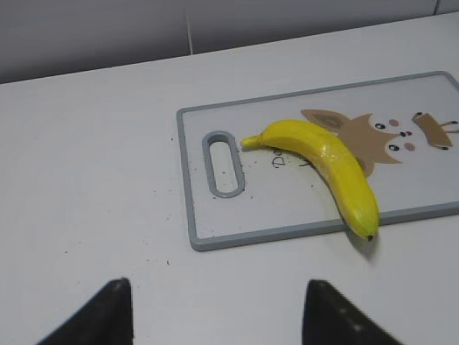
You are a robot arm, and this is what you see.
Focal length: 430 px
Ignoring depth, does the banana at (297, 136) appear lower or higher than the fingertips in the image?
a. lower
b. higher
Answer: b. higher
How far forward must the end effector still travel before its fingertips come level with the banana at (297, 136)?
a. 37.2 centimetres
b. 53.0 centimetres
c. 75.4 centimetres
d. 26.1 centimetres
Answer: a. 37.2 centimetres
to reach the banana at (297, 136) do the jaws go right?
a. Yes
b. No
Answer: a. Yes
